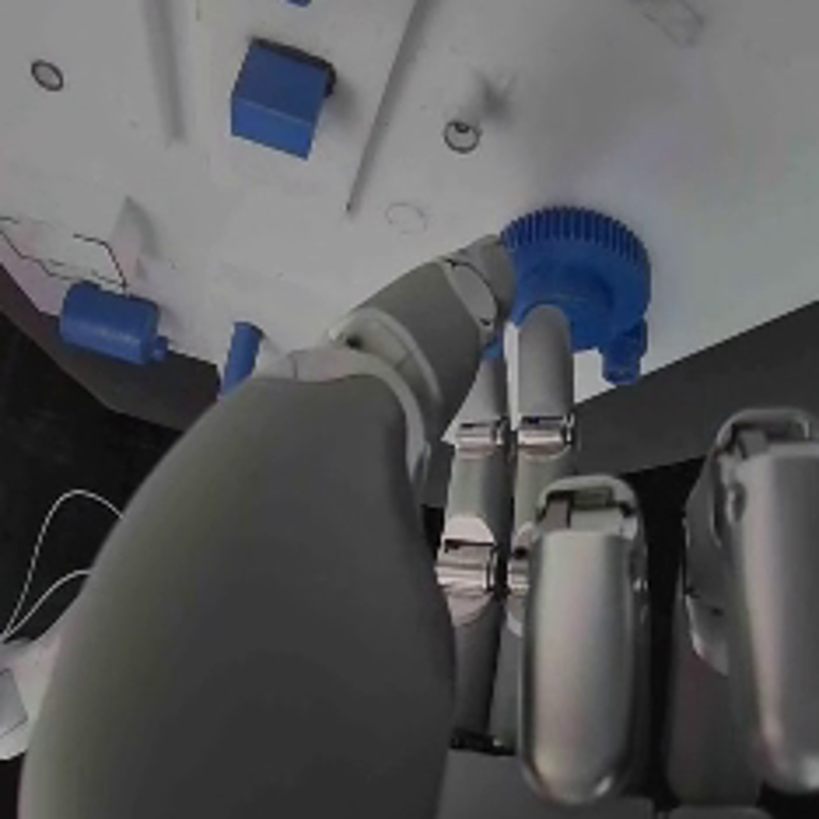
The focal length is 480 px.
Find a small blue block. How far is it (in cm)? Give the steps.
Location: (278, 99)
Endpoints: (263, 145), (293, 55)
Size in the image = sqrt((293 - 263)^2 + (145 - 55)^2) = 95 px
Actual size ≈ 2.0 cm
Distance from the camera = focal length * actual size / size in the image = 480 * 2.0 / 95 = 10.1 cm
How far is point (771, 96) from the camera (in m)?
0.080
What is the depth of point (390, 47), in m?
0.094
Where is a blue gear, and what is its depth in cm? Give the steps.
Location: (593, 267)
Endpoints: (577, 211), (577, 351)
Size in the image = 351 - 211 = 140 px
Actual size ≈ 4.4 cm
Distance from the camera = focal length * actual size / size in the image = 480 * 4.4 / 140 = 15.1 cm
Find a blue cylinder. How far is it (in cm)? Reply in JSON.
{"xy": [96, 320], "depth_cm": 25.4}
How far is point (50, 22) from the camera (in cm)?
8.9
